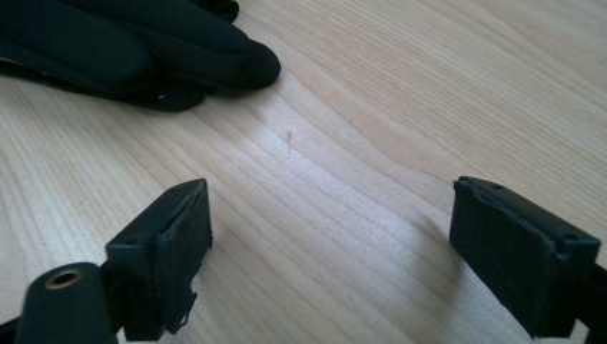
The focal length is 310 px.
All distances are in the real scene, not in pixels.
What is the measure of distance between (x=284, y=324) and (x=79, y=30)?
4.78 inches

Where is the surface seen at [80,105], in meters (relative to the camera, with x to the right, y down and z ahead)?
(-0.093, -0.028, 0.129)

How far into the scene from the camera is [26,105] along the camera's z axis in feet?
0.419

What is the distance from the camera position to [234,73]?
12.1cm

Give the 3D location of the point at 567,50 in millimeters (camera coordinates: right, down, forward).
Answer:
(133, -61, 156)

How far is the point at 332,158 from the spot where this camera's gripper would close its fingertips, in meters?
0.016

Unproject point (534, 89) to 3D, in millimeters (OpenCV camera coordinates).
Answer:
(107, -38, 143)

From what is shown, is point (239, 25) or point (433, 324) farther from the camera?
point (239, 25)

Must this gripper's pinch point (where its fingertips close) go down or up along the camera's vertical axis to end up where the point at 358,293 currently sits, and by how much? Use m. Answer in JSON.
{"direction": "down", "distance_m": 0.033}

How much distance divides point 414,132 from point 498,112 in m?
0.041

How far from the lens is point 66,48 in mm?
109

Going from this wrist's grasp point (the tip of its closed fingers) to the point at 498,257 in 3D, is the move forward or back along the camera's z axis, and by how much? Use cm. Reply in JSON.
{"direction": "back", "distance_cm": 4.0}

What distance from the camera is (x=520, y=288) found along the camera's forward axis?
67 millimetres

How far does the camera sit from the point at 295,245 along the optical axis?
0.107 meters

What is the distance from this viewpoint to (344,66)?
0.480 ft

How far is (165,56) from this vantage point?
11.6cm

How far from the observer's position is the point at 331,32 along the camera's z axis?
0.157m

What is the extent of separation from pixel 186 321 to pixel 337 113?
9.5 cm

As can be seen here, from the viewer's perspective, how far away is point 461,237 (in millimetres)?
87

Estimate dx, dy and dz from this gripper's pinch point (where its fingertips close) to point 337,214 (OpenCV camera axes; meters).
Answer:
(0.003, 0.009, 0.000)

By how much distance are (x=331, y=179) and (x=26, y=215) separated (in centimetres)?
10.7

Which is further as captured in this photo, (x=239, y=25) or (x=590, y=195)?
(x=239, y=25)

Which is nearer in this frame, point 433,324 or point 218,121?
point 433,324

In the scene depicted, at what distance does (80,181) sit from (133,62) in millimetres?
47

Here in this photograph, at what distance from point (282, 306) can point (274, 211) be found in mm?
32

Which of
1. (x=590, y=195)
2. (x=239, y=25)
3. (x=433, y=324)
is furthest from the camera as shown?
(x=239, y=25)

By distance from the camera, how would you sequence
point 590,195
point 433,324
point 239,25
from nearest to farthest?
point 433,324 < point 590,195 < point 239,25
